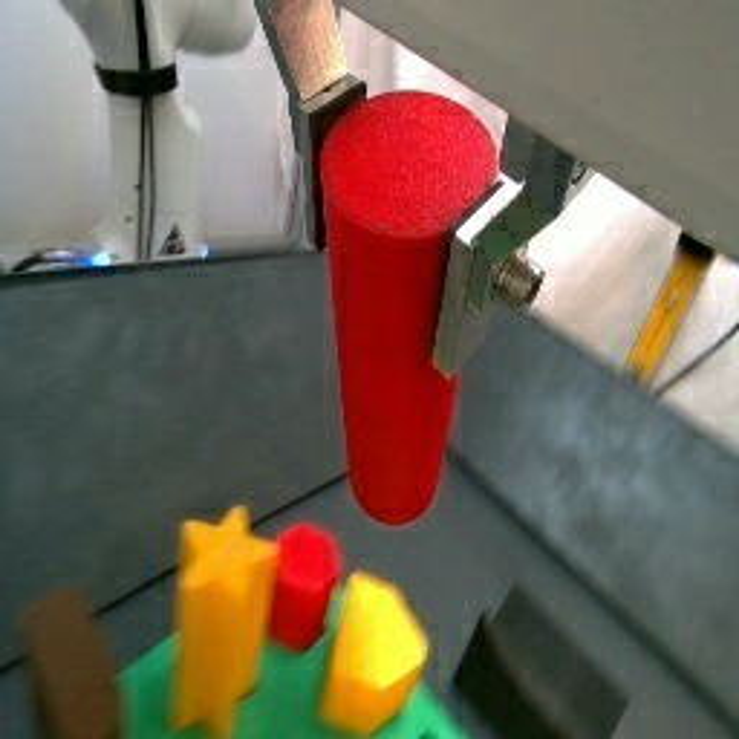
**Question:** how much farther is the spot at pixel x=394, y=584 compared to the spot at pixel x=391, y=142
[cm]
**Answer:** 34.0 centimetres.

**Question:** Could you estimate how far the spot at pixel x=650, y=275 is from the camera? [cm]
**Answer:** 65.0 centimetres.

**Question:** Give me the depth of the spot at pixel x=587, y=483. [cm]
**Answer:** 57.3 centimetres.

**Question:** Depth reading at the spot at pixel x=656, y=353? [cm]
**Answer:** 62.8 centimetres.

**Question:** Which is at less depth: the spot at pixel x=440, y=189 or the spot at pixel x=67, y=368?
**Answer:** The spot at pixel x=440, y=189.

